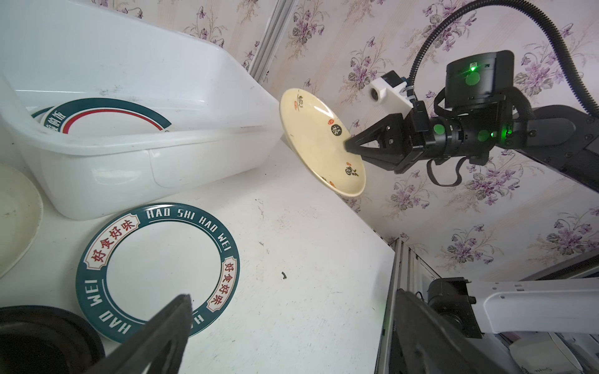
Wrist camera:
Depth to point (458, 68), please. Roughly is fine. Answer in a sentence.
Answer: I'd estimate 285 millimetres.
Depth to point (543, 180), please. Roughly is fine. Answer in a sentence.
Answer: I'd estimate 515 millimetres.
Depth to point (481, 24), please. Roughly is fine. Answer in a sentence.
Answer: I'd estimate 495 millimetres.
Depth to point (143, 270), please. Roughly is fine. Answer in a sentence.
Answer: I'd estimate 263 millimetres.
